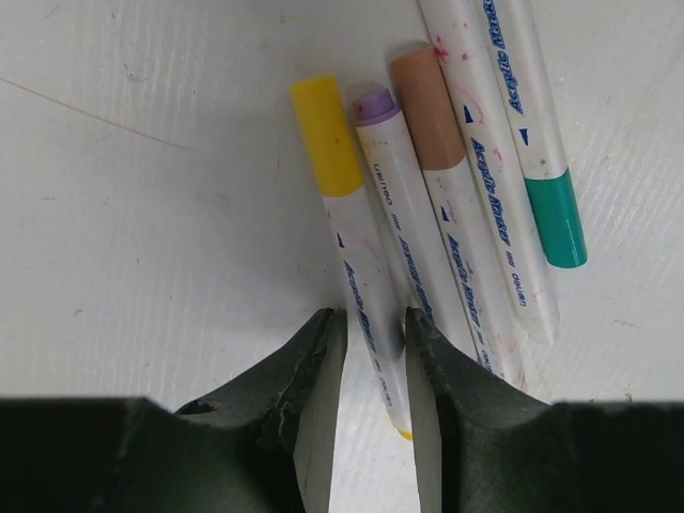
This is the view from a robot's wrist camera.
[request] So how far away from us is the surface at (515, 203) in this picture? (in cm)
[reply] 12.9 cm
[request] So how far away from us is the yellow-capped marker near (346, 224) in this picture? (in cm)
[reply] 13.1 cm
[request] So how far away from us is the surface at (550, 219) in this picture? (in cm)
[reply] 13.2 cm
[request] So how far away from us is the surface at (270, 106) in this picture? (in cm)
[reply] 12.7 cm
